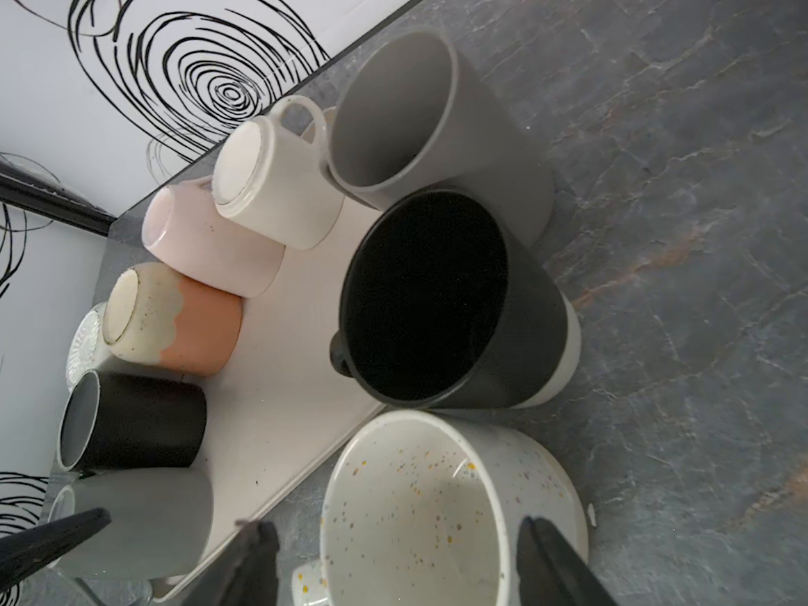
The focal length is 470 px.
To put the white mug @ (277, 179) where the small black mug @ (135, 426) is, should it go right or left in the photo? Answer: left
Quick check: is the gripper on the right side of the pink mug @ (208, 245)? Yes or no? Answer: yes
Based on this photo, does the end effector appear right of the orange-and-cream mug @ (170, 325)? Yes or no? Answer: yes
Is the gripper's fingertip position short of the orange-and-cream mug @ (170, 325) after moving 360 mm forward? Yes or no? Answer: no
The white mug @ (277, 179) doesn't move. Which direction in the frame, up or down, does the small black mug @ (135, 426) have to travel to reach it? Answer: up
